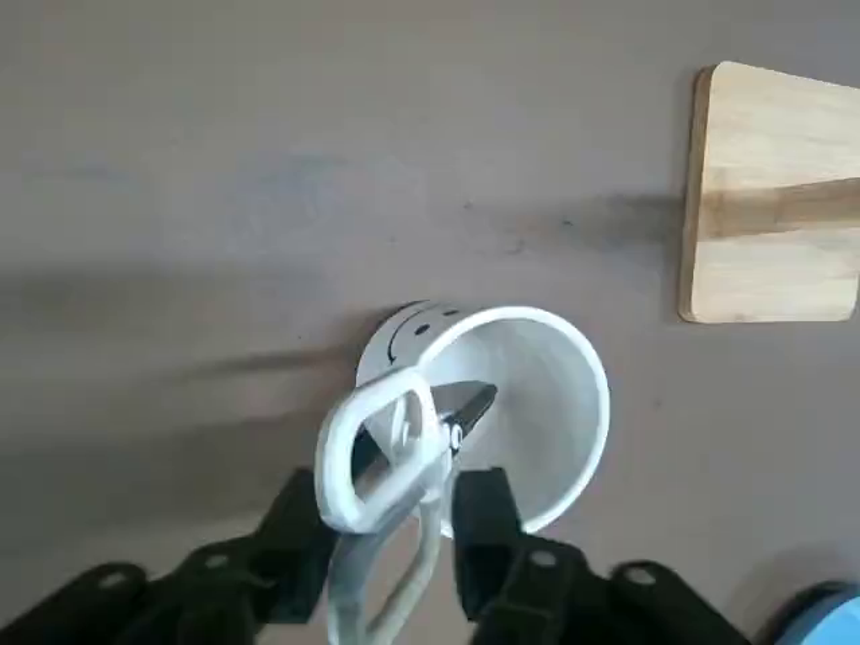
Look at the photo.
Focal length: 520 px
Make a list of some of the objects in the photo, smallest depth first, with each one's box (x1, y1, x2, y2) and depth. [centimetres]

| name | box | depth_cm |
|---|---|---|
| white cup | [356, 301, 610, 533] | 22.6 |
| wooden board | [680, 62, 860, 322] | 34.2 |

